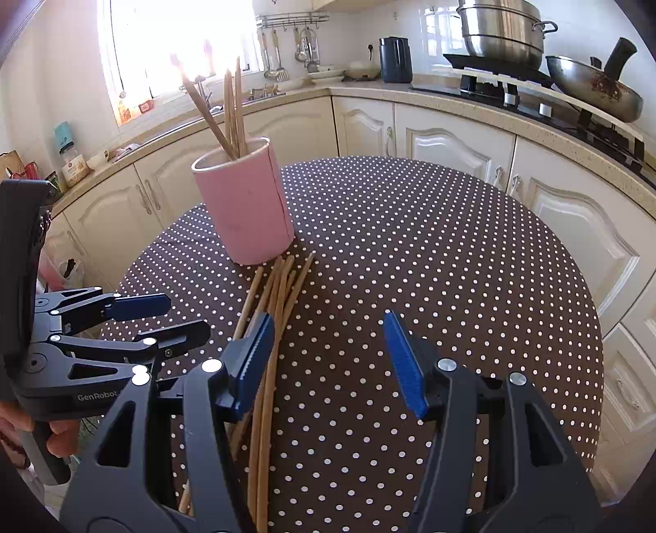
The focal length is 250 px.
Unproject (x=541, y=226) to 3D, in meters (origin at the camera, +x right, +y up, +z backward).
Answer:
(0.261, 0.031, -0.228)

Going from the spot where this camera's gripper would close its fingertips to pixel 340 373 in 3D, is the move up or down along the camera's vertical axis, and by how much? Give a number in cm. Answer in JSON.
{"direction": "down", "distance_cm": 4.5}

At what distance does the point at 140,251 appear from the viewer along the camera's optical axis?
2.786 ft

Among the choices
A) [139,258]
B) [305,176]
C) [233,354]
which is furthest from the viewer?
[305,176]

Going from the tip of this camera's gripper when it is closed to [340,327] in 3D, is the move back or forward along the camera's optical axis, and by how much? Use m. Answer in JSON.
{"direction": "forward", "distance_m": 0.053}

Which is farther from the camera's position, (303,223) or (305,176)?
(305,176)

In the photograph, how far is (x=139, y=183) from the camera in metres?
0.722

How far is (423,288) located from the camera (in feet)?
0.648

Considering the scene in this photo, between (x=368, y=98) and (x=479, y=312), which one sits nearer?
(x=479, y=312)

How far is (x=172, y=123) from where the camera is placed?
103.8 cm

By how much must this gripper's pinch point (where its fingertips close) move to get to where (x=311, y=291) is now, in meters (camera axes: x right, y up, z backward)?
(-0.017, 0.003, -0.082)

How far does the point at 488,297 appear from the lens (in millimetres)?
178

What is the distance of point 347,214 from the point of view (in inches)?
11.44

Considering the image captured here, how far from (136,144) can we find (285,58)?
3.134 feet

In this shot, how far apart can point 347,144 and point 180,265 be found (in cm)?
90.4

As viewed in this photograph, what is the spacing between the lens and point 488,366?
0.137 m

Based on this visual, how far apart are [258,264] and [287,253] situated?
3.1cm

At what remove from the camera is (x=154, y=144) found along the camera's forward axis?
68.4 centimetres

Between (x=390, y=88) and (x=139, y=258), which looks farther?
(x=390, y=88)

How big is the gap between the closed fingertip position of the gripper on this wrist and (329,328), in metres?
0.058

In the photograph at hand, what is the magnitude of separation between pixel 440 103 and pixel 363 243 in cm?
48.3

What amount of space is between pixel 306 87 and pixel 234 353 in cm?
134.3

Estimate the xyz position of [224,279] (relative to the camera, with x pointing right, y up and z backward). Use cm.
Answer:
(-10.6, -2.8, -23.6)

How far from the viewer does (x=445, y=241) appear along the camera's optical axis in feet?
0.771

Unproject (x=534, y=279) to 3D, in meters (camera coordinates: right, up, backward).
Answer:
(0.193, -0.026, -0.180)

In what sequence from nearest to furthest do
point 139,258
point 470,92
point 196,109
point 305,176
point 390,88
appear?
point 139,258 < point 305,176 < point 470,92 < point 390,88 < point 196,109

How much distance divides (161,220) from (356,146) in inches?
33.14
